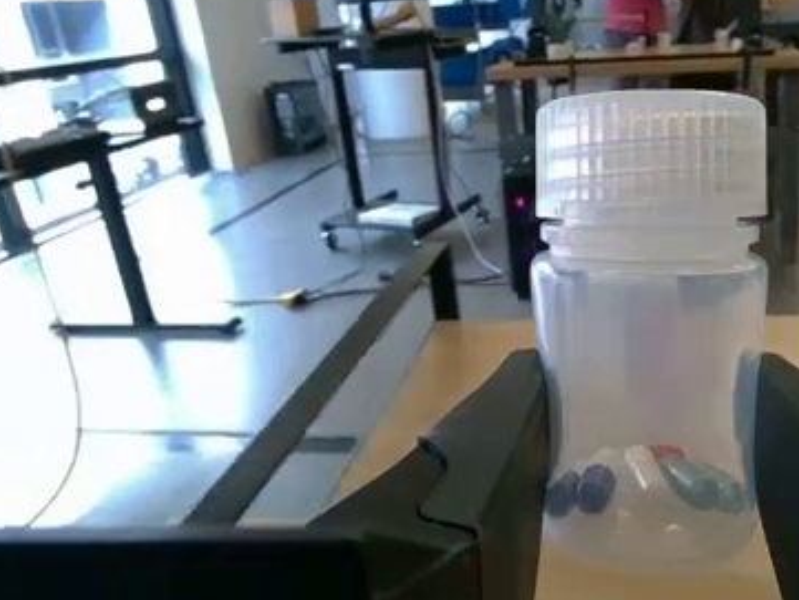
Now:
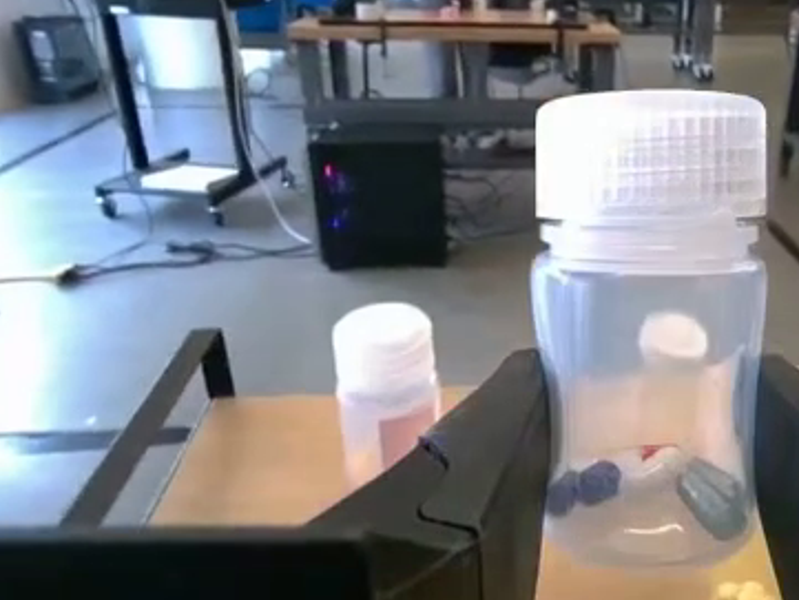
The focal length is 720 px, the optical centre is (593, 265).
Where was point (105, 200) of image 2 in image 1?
[328, 234]
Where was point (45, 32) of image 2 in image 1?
[287, 94]
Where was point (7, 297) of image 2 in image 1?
[251, 317]
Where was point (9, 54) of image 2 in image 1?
[260, 114]
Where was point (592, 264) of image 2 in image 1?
moved
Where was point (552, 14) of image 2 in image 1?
[737, 43]
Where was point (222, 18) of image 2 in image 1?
[429, 68]
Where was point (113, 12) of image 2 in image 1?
[341, 69]
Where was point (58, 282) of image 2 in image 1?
[290, 305]
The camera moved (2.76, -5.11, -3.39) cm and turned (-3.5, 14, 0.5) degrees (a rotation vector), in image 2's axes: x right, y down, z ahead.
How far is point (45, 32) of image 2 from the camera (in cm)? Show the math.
Same point in image 1: (287, 94)
Lens distortion: too large to triangulate
Depth ~ 420.4 cm
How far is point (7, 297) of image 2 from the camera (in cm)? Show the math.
Same point in image 1: (251, 317)
Lens distortion: too large to triangulate
Depth ~ 241.2 cm
